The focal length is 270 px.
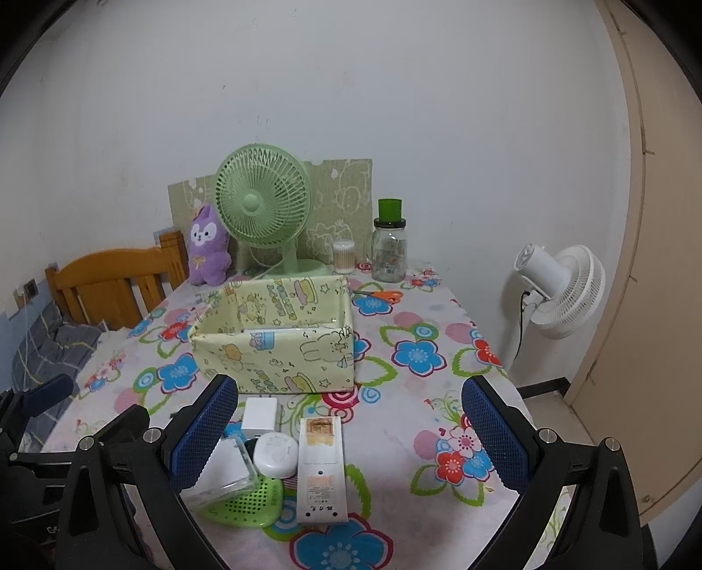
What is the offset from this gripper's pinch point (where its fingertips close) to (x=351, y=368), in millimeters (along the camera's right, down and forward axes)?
(2, 42, 178)

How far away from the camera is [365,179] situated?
64.7 centimetres

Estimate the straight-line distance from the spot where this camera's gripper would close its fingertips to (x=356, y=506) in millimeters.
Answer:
166

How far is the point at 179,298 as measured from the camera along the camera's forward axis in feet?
1.934

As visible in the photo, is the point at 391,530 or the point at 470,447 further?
the point at 470,447

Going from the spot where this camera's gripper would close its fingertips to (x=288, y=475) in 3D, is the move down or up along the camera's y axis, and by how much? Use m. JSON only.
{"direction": "down", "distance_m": 0.130}

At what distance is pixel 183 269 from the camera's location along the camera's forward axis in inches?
27.65

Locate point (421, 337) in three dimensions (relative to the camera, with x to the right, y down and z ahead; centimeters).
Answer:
(11.9, 6.0, 42.5)

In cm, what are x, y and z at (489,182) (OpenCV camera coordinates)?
(39.9, -33.5, 63.9)

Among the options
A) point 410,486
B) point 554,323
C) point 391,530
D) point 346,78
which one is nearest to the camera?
point 391,530

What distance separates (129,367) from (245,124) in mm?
629

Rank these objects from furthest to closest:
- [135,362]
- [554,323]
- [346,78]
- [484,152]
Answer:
[484,152], [554,323], [346,78], [135,362]

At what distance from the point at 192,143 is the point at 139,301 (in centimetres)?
60.0

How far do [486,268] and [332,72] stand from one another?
2.346ft

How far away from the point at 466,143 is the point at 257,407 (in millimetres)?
759

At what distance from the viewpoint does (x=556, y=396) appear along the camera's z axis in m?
1.061

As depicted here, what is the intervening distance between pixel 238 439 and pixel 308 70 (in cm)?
77.4

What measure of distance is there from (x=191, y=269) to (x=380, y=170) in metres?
0.562

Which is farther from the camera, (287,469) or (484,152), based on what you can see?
(484,152)

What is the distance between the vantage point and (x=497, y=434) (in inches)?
2.92

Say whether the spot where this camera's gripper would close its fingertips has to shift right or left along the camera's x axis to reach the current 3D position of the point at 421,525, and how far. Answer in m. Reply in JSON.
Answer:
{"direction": "right", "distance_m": 0.063}

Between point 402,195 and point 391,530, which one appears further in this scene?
point 402,195

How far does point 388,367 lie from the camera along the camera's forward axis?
1.208ft

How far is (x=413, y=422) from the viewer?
0.926 feet

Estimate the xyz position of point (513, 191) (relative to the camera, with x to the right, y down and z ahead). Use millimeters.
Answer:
(488, -324, 647)

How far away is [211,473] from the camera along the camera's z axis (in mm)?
185

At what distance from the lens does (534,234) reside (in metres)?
0.705
